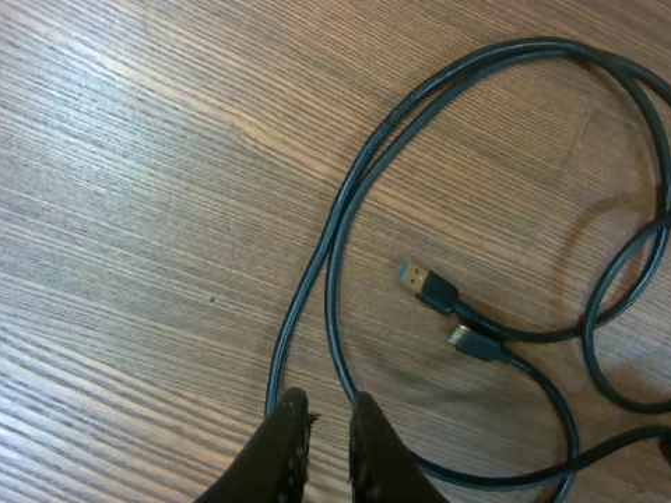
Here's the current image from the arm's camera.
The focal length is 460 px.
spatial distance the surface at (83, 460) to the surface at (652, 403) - 12.1in
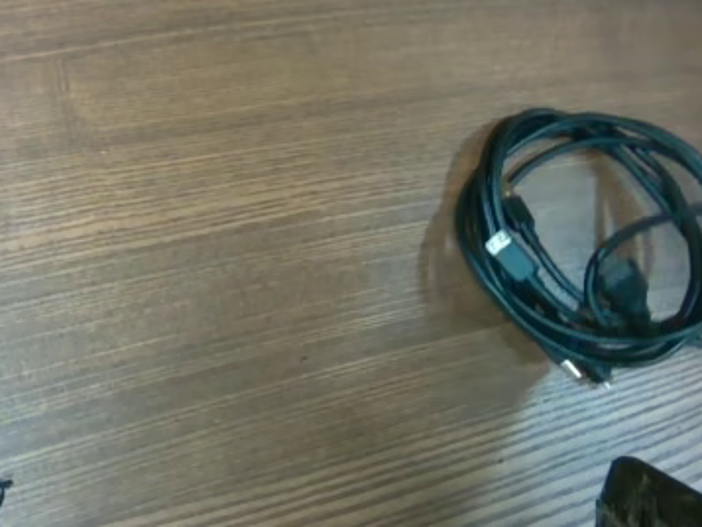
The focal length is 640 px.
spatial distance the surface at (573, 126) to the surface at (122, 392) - 11.5in
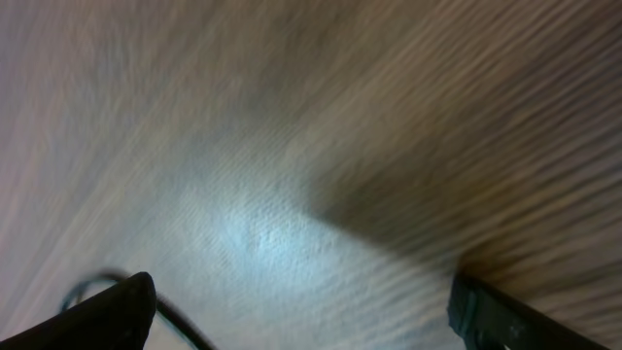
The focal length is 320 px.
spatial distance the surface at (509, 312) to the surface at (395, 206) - 1.7in
